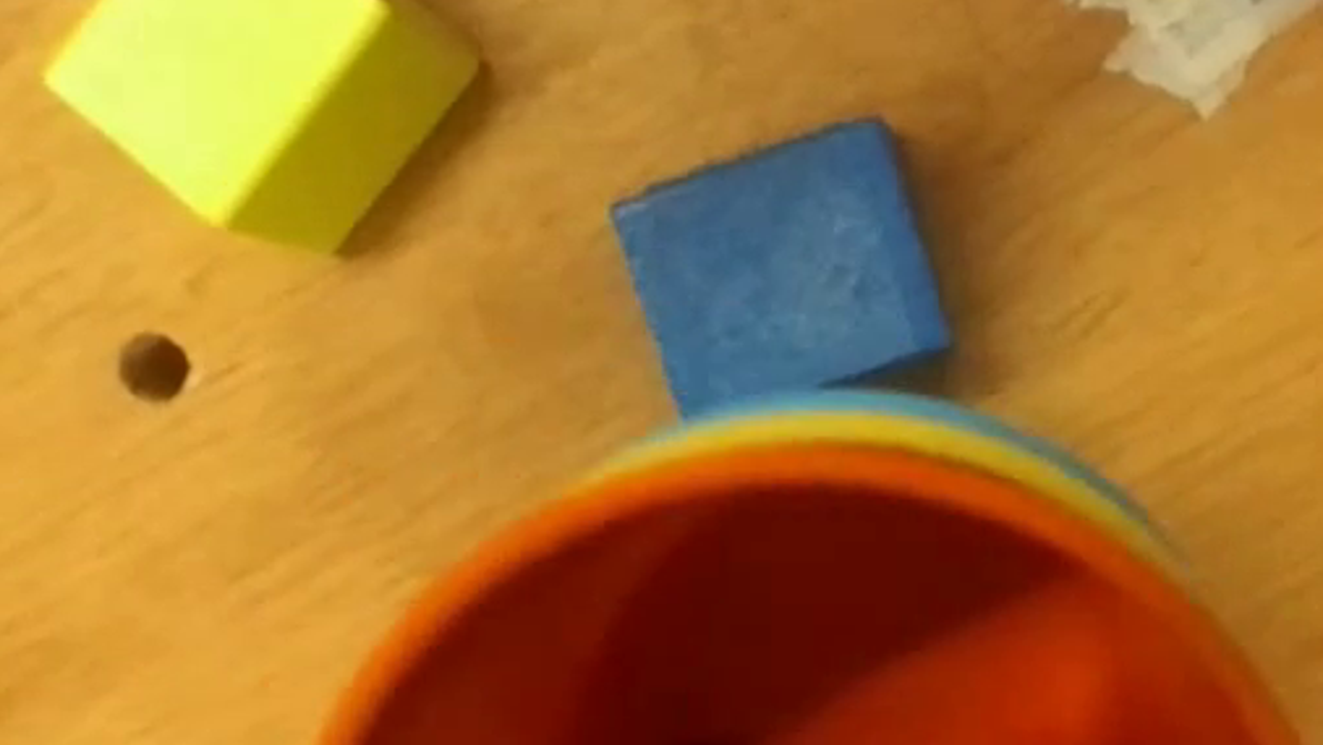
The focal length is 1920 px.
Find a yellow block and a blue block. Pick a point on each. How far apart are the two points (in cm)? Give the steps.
Yellow block: pixel (252, 64), depth ~ 22.5 cm
Blue block: pixel (775, 247), depth ~ 22.4 cm
Gap in the image plane ~ 6.5 cm
Depth gap = 22.5 - 22.4 = 0.1 cm
Straight-line distance = sqrt(gap in the image plane**2 + depth gap**2) = sqrt(6.5**2 + 0.1**2) = 6.5 cm
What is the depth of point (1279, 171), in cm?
24.8
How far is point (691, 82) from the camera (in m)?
0.251
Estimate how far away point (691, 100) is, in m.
0.251
